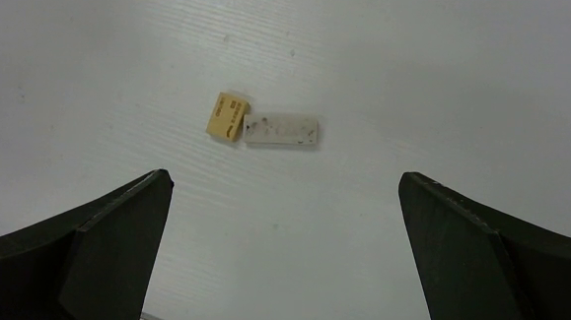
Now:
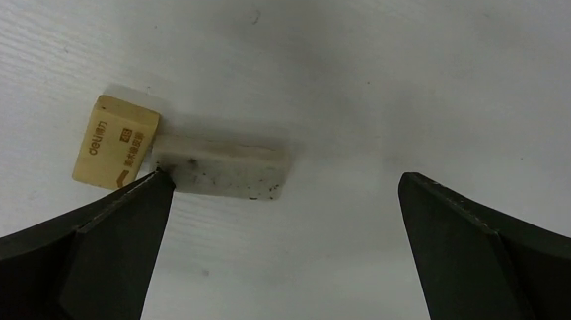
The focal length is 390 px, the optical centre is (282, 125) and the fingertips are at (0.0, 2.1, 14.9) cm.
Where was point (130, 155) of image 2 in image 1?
[234, 116]
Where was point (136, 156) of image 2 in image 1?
[237, 116]
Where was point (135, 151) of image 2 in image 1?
[236, 113]
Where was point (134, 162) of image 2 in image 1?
[235, 120]
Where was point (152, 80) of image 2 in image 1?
[247, 86]
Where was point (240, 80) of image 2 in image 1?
[288, 79]
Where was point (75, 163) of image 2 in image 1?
[208, 122]
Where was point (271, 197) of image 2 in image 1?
[311, 140]
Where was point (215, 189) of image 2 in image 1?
[277, 137]
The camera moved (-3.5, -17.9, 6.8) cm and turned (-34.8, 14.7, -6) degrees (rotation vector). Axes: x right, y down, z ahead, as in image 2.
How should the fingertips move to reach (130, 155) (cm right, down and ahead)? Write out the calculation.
Match in image 1: (234, 116)
Lens distortion: small
Without the rotation = (234, 116) rotated by (34.8, -14.7, 6) degrees = (113, -188)
Parallax in y = -188 - 155 = -343 px
Pixels from centre = -188 - 125 = -313 px
Depth = (focal length * move down - pixels from centre * move ahead) / parallax = (390 * (-17.9) - (-313) * 6.8) / (-343) = (-6981 - (-2128.4)) / (-343) = -4852.6 / (-343) = 14.1 cm
Right of the camera = (x - centre x) * depth / focal length = (130 - 282) * 14.1 / 390 = -5.5 cm
Down from the camera = (y - centre y) * depth / focal length = (155 - 125) * 14.1 / 390 = 1.1 cm
From the fingertips = (right, down, depth) - fingertips = (-5.5, 1.1, 14.1) - (0.0, 2.1, 14.9) = (-5.5, -1.0, -0.8) cm
If I closed now, would that point be between the fingertips? no
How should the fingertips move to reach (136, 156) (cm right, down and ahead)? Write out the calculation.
Match in image 1: (237, 116)
Lens distortion: small
Without the rotation = (237, 116) rotated by (34.8, -14.7, 6) degrees = (118, -187)
Parallax in y = -187 - 156 = -343 px
Pixels from centre = -187 - 125 = -312 px
Depth = (focal length * move down - pixels from centre * move ahead) / parallax = (390 * (-17.9) - (-312) * 6.8) / (-343) = (-6981 - (-2121.6)) / (-343) = -4859.4 / (-343) = 14.2 cm
Right of the camera = (x - centre x) * depth / focal length = (136 - 282) * 14.2 / 390 = -5.3 cm
Down from the camera = (y - centre y) * depth / focal length = (156 - 125) * 14.2 / 390 = 1.1 cm
From the fingertips = (right, down, depth) - fingertips = (-5.3, 1.1, 14.2) - (0.0, 2.1, 14.9) = (-5.3, -1.0, -0.7) cm
If I closed now, would that point be between the fingertips? no
